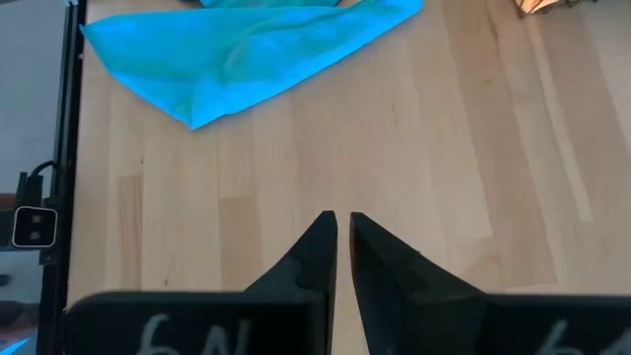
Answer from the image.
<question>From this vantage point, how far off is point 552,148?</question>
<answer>0.320 m</answer>
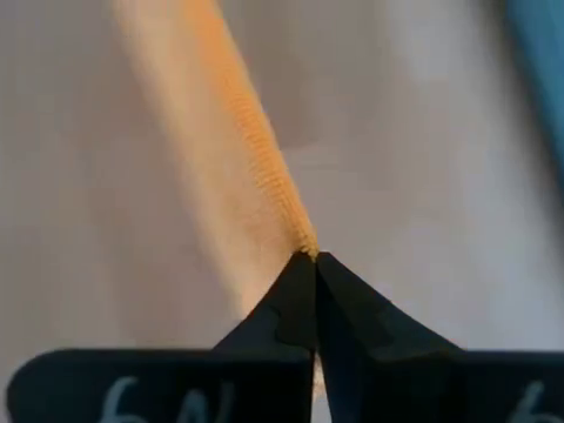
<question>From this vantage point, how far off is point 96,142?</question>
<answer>0.268 m</answer>
